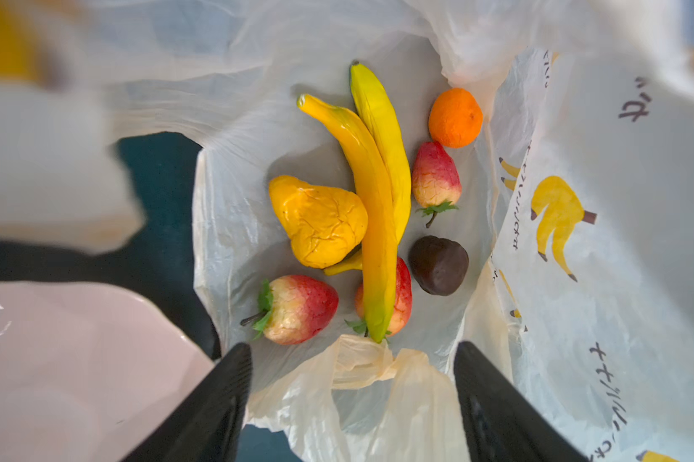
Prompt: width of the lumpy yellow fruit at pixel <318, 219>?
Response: 61 millimetres

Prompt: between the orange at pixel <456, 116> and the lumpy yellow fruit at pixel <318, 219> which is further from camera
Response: the orange

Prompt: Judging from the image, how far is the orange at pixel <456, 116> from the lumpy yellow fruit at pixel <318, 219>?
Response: 177 millimetres

